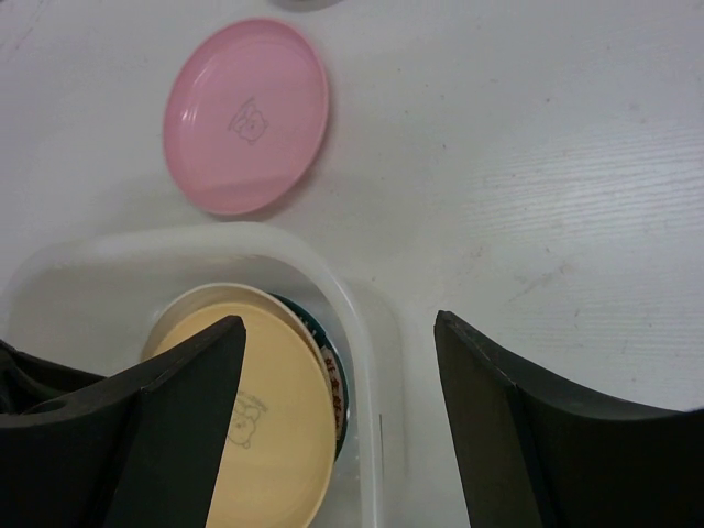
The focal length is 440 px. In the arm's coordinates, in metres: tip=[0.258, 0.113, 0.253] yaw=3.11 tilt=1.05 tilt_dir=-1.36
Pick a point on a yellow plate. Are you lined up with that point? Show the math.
Yellow plate: at (275, 473)
Going straight down, the gripper lands at: (458, 322)
Error right in the image ≈ -0.146 m
Error up in the image ≈ -0.121 m
Image right, in the arm's axes = (cos(yaw), sin(yaw)) = (cos(3.11), sin(3.11)) = (-1.000, 0.032)
Image up, in the arm's axes = (-sin(yaw), cos(yaw)) = (-0.032, -1.000)
Move = error right · image right + error up · image up = -0.146 · (-1.000, 0.032) + (-0.121) · (-0.032, -1.000) = (0.150, 0.116) m
New position = tip + move = (0.258, 0.113) + (0.150, 0.116) = (0.408, 0.229) m
Distance to move = √(0.150² + 0.116²) = 0.190 m
Lined up (within 0.02 m)? 0.190 ≥ 0.02, so no
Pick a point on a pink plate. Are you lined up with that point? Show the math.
Pink plate: at (245, 120)
Going straight down, the gripper lands at: (458, 322)
Error right in the image ≈ -0.205 m
Error up in the image ≈ 0.212 m
Image right, in the arm's axes = (cos(yaw), sin(yaw)) = (cos(3.11), sin(3.11)) = (-1.000, 0.032)
Image up, in the arm's axes = (-sin(yaw), cos(yaw)) = (-0.032, -1.000)
Move = error right · image right + error up · image up = -0.205 · (-1.000, 0.032) + 0.212 · (-0.032, -1.000) = (0.198, -0.219) m
New position = tip + move = (0.258, 0.113) + (0.198, -0.219) = (0.456, -0.106) m
Distance to move = √(0.198² + (-0.219)²) = 0.295 m
Lined up (within 0.02 m)? 0.295 ≥ 0.02, so no
